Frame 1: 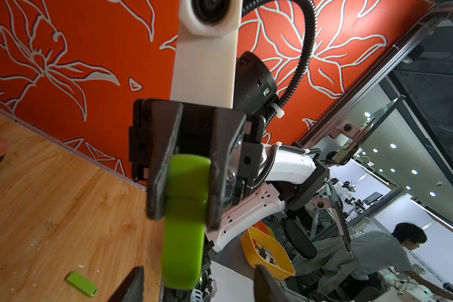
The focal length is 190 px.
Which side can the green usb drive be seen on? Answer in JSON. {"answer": "left"}
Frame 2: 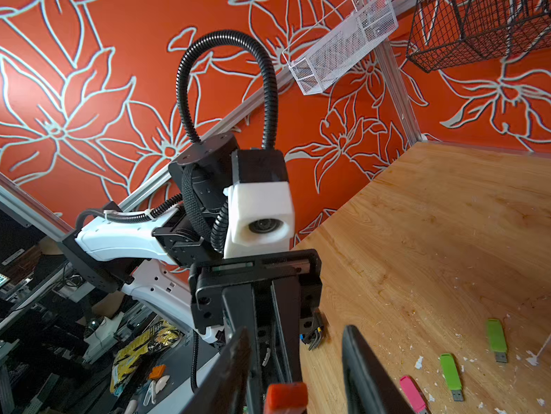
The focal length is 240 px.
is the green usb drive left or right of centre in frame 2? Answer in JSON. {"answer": "right"}
